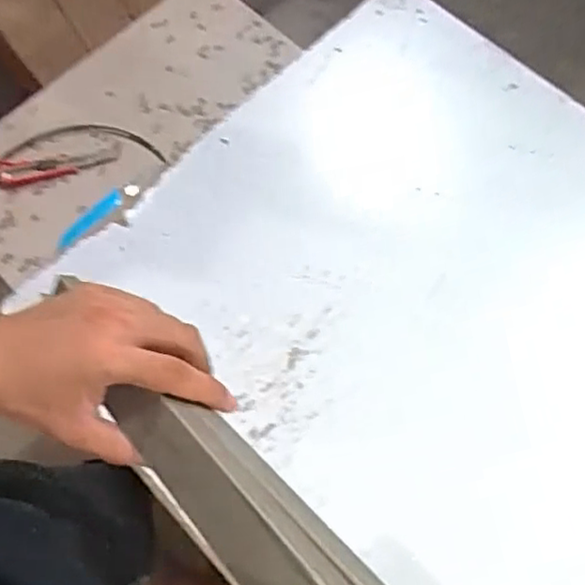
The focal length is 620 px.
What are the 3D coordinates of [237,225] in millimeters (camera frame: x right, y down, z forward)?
(-69, -83, 785)

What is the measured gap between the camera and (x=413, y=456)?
686mm

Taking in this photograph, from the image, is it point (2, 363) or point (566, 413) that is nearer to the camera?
point (2, 363)

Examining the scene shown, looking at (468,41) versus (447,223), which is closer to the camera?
(447,223)

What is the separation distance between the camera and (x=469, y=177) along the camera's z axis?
0.798m

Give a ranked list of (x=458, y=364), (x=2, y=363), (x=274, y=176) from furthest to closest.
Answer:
(x=274, y=176)
(x=458, y=364)
(x=2, y=363)

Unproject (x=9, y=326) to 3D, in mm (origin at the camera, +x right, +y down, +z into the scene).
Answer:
(-178, 21, 403)

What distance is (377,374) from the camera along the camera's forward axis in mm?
699

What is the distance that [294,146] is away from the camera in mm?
804

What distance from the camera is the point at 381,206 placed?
2.525 ft

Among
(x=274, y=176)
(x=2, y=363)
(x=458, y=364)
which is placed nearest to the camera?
(x=2, y=363)

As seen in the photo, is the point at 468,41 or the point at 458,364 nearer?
the point at 458,364

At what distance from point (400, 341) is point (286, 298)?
5.61 inches

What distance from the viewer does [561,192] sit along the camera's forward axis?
77.6 cm

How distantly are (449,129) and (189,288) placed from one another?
0.396 metres

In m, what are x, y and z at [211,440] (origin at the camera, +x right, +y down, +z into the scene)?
(-0.048, 0.088, 0.377)

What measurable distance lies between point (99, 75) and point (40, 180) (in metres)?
0.213

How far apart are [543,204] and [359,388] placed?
0.338m

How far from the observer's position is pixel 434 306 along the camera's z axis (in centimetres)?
72.4

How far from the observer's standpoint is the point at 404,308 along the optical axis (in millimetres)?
721

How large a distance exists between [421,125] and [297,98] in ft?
0.547

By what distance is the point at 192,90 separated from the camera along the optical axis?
101.4 centimetres

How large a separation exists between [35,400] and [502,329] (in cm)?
52.3
